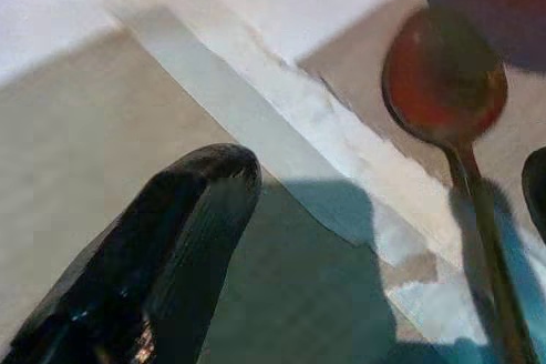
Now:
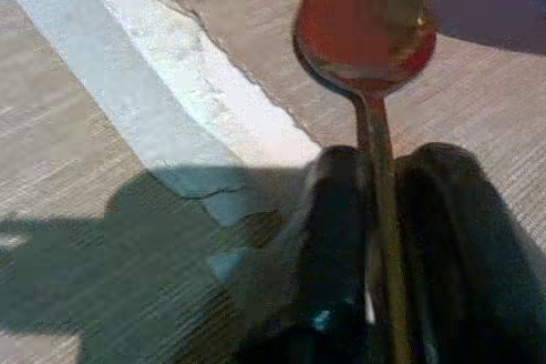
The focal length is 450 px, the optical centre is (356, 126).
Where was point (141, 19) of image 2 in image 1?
[278, 88]
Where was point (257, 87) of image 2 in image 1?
[389, 142]
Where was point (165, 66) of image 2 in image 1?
[309, 129]
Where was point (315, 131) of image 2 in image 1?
[442, 179]
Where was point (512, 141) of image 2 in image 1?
out of view
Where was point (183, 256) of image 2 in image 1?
[367, 292]
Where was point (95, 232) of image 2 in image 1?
[296, 277]
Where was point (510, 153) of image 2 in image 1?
out of view
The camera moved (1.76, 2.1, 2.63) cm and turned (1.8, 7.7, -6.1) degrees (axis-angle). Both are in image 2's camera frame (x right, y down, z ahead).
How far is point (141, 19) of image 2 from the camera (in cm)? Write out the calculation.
In image 1: (278, 88)
Lens distortion: small
With the camera's turn undone = (278, 88) rotated by (-1.8, -7.7, 6.1) degrees = (218, 90)
Shift in x = 218 - 141 = 77 px
Pixels from centre = 218 - 356 = -138 px
Depth = (focal length · move right - pixels from centre · move ahead) / shift = (450 · 1.76 - (-138) · 2.63) / 77 = (792 - (-362.94)) / 77 = 1154.94 / 77 = 15.0 cm
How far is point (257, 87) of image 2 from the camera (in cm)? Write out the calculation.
In image 1: (389, 142)
Lens distortion: small
With the camera's turn undone = (389, 142) rotated by (-1.8, -7.7, 6.1) degrees = (326, 156)
Shift in x = 326 - 257 = 69 px
Pixels from centre = 326 - 356 = -30 px
Depth = (focal length · move right - pixels from centre · move ahead) / shift = (450 · 1.76 - (-30) · 2.63) / 69 = (792 - (-78.9)) / 69 = 870.9 / 69 = 12.6 cm
